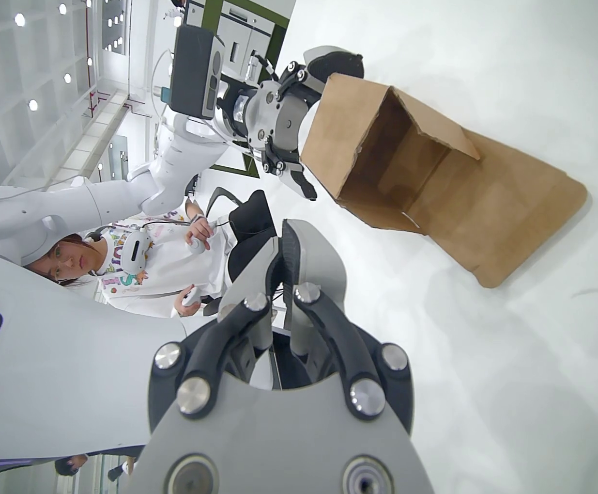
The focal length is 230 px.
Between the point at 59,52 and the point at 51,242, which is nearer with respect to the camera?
the point at 51,242

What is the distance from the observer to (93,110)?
454.8 centimetres

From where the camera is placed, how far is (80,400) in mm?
282

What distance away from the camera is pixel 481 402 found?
15.4cm

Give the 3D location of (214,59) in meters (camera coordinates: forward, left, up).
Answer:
(0.174, 0.070, 0.155)

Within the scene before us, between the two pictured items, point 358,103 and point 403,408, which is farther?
point 358,103

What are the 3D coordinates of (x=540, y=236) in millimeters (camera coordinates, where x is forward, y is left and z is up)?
(127, -141, 5)

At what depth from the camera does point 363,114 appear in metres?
0.148

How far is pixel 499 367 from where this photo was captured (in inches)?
5.73

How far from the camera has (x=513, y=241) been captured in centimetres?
13.9

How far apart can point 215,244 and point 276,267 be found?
85.9cm

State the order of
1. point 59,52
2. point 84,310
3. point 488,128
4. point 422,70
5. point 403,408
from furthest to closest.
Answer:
point 59,52
point 84,310
point 422,70
point 488,128
point 403,408

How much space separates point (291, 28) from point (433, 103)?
16.47 inches

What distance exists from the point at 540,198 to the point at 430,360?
5.56 inches

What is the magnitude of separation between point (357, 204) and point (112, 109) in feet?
22.085

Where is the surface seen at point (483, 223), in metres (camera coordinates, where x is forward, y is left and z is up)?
(0.155, -0.127, 0.017)

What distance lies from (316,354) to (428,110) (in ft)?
0.536

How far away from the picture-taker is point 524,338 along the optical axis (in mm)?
134

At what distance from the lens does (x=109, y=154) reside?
4.641 m

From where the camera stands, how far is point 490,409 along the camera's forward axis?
14.9cm

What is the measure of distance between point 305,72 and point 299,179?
98 millimetres

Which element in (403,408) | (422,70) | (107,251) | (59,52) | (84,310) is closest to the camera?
(403,408)

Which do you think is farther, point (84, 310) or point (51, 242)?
point (51, 242)
